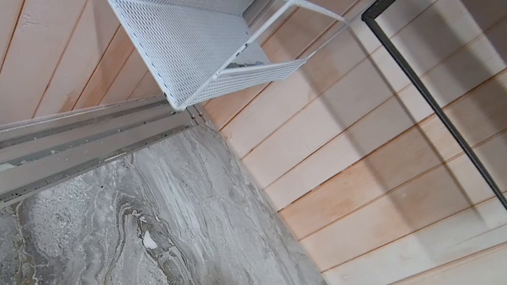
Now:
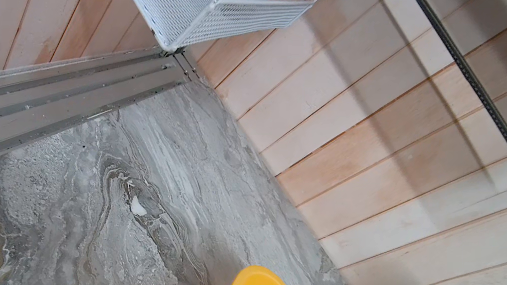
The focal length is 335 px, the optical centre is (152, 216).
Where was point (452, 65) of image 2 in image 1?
[434, 114]
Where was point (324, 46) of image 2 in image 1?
[319, 95]
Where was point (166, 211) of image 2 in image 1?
[175, 244]
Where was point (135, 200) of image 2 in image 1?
[147, 235]
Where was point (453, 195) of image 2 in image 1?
[447, 231]
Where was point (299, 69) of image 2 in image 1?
[297, 114]
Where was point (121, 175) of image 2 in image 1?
[134, 212]
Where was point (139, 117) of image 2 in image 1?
[151, 159]
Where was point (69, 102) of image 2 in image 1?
[90, 147]
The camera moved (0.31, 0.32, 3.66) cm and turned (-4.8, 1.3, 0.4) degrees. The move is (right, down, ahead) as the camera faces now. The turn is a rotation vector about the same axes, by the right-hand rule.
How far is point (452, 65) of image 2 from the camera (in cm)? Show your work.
Match in image 1: (434, 114)
Lens distortion: small, but non-square pixels can throw off triangulation
Depth by eye ≈ 42.0 cm
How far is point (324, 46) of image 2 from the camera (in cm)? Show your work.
Match in image 1: (319, 95)
Lens distortion: small, but non-square pixels can throw off triangulation
Depth by eye ≈ 48.4 cm
